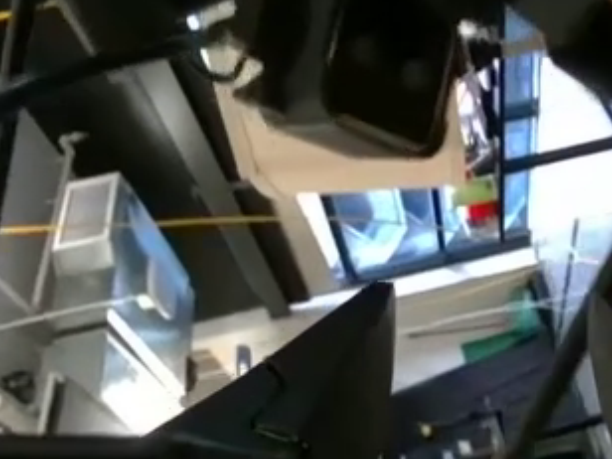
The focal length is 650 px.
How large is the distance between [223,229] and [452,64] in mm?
4647

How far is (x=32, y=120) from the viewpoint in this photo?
3921 mm

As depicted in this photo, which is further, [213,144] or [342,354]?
[213,144]

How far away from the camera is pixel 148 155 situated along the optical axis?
4.171 m

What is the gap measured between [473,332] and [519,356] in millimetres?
434

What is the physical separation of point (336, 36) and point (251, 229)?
15.444ft

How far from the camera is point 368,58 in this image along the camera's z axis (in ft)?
0.569

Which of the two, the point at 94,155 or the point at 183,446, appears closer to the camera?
the point at 183,446

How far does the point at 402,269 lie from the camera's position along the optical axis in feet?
17.643

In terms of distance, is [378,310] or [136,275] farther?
[136,275]

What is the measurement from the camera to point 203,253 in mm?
4881

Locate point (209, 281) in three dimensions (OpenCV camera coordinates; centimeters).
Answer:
(-68.9, 38.2, 508.4)

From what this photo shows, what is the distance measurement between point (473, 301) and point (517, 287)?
38.8 cm

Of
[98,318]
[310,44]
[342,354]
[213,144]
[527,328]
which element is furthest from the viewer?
[527,328]

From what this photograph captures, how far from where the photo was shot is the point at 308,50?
0.167 m

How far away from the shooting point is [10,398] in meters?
2.924

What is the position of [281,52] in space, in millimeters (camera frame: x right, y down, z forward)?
(-6, -47, 173)

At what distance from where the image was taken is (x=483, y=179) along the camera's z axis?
8.712 ft

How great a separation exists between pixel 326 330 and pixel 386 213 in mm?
5056

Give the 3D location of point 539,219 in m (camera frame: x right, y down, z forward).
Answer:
(1.852, -0.074, 4.885)

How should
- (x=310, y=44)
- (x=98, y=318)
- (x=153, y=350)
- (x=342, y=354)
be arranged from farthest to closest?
(x=153, y=350)
(x=98, y=318)
(x=310, y=44)
(x=342, y=354)

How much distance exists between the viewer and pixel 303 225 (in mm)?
4970

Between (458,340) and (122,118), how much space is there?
10.593 feet
